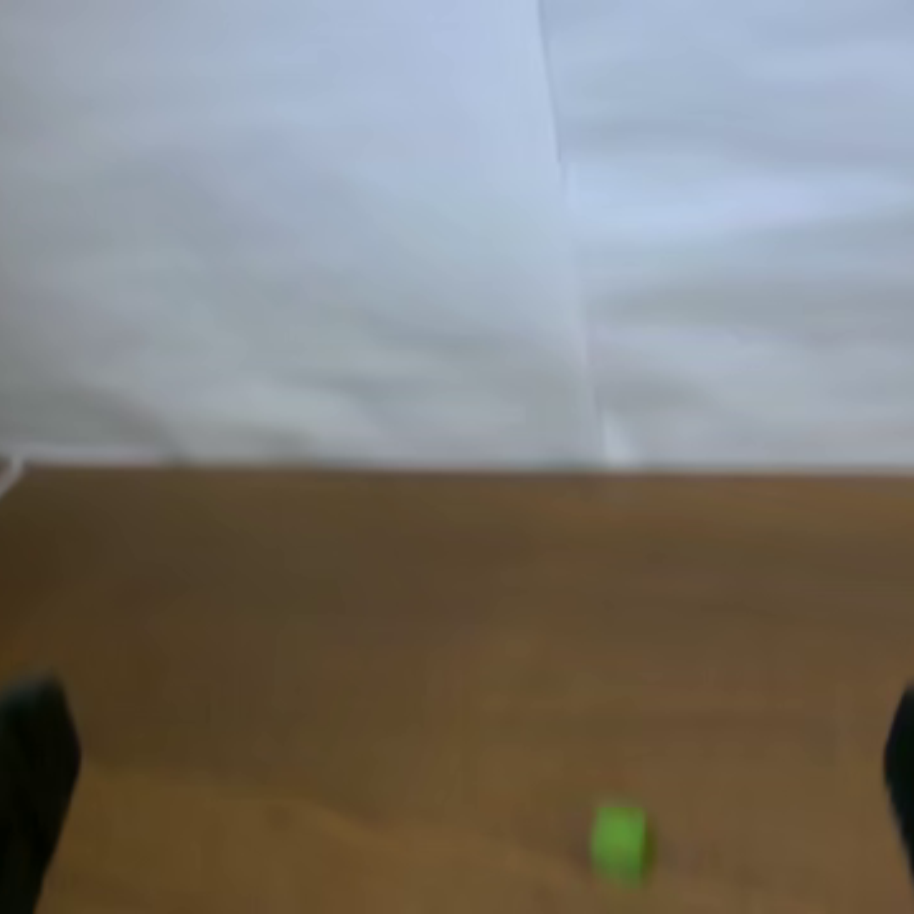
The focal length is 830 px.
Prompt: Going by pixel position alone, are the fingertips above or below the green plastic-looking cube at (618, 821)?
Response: above

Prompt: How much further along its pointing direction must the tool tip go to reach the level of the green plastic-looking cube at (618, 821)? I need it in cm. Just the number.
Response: 23.4

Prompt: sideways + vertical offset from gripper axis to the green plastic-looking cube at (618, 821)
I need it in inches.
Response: right by 2.9; down by 12.2

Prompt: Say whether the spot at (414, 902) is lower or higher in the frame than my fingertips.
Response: lower

